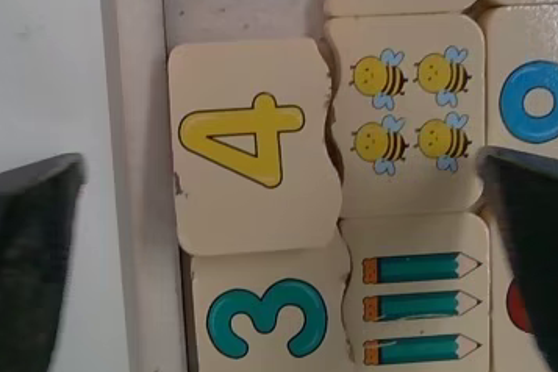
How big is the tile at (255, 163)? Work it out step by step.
Actual size ≈ 3.6 cm
Edge pixels: (249, 41), (260, 250)
Size in pixels = sqrt((260 - 249)^2 + (250 - 41)^2) = 209 px
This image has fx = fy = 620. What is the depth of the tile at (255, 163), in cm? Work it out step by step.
Depth = focal length * actual size / size in pixels = 620 * 3.6 / 209 = 10.7 cm
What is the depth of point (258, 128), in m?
0.105
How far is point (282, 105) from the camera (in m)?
0.105
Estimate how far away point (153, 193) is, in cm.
11.0
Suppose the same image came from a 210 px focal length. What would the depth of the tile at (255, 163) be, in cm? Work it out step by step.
Depth = focal length * actual size / size in pixels = 210 * 3.6 / 209 = 3.6 cm
